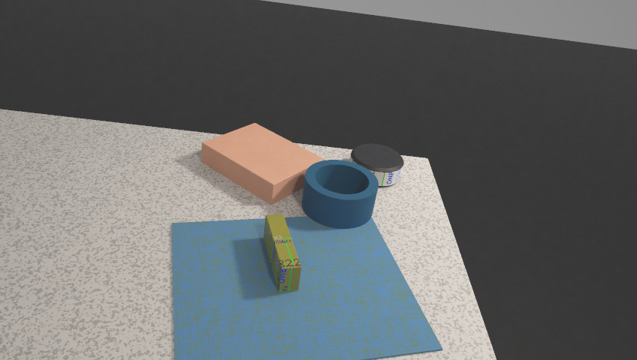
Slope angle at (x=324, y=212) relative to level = 90°
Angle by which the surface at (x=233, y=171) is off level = 90°
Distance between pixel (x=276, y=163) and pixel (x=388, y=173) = 17.2 cm
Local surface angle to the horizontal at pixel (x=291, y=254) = 0°
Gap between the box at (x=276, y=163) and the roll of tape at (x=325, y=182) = 1.4 cm
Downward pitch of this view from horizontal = 32°
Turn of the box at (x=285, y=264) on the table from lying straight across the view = 75°
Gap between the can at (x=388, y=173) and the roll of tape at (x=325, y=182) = 3.0 cm
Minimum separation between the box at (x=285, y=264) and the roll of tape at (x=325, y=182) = 5.9 cm
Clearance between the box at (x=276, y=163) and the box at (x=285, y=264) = 7.2 cm
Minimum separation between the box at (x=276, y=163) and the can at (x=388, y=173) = 4.8 cm
